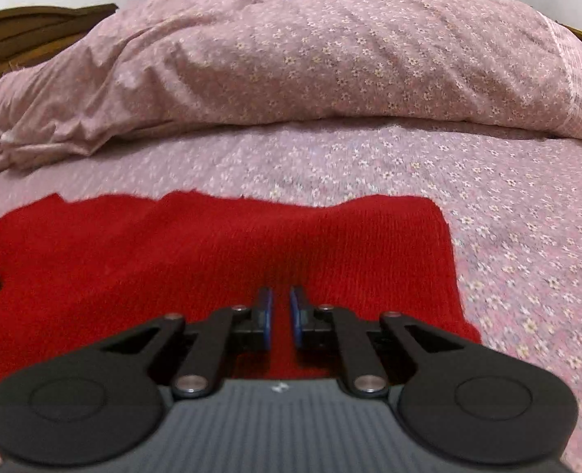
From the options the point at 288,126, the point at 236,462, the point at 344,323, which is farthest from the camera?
the point at 288,126

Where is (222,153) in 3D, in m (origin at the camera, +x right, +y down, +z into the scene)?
(-0.084, -0.102, 0.359)

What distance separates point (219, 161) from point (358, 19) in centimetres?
27.6

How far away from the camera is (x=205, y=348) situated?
0.071 m

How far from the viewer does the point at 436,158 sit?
293 mm

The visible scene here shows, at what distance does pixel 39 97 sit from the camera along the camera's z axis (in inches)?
14.83

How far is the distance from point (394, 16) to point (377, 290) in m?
0.406

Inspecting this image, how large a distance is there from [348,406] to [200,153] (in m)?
0.369

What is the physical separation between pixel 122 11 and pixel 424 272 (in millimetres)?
1163

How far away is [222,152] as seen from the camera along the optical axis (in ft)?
1.187

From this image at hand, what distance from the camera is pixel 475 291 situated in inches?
6.78

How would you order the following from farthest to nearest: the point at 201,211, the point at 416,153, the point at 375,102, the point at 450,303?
1. the point at 375,102
2. the point at 416,153
3. the point at 201,211
4. the point at 450,303

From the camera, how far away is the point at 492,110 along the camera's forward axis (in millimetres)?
331

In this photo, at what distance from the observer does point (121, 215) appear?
24.7cm

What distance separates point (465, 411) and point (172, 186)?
1.076 feet

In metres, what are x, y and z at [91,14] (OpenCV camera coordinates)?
(-1.211, -1.335, 1.167)

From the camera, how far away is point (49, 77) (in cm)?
37.2

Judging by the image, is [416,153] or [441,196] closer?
[441,196]

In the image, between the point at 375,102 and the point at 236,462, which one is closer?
the point at 236,462

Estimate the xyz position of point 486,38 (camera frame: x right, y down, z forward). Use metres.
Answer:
(0.300, -0.292, 0.314)

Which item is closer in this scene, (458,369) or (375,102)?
(458,369)

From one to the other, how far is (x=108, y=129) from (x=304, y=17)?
0.339 m

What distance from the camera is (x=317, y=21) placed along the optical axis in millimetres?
340
